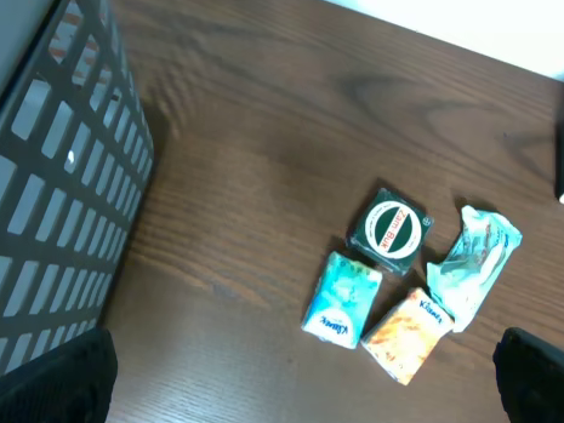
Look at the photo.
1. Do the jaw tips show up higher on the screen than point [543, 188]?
No.
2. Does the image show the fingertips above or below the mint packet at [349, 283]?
The fingertips appear below the mint packet at [349, 283] in the image.
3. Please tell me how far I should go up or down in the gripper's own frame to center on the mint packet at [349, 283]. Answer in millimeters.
The up/down move of the end effector in its own frame that lines it up with the mint packet at [349, 283] is 143 millimeters down.
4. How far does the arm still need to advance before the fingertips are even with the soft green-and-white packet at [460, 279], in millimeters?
About 228 millimeters along the axis.
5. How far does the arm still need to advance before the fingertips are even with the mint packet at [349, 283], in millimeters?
About 223 millimeters along the axis.
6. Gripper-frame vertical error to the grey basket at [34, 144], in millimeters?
For the arm to point straight at the grey basket at [34, 144], its up/down shift in the gripper's own frame is 26 millimeters up.
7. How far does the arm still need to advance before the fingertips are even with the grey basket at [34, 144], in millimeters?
About 87 millimeters along the axis.
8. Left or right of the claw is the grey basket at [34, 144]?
Left, judging by the image.
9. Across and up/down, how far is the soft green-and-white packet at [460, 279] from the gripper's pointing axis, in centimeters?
Move the gripper 14.5 centimeters to the right and 14.3 centimeters down.
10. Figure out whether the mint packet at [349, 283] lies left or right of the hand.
That's right.
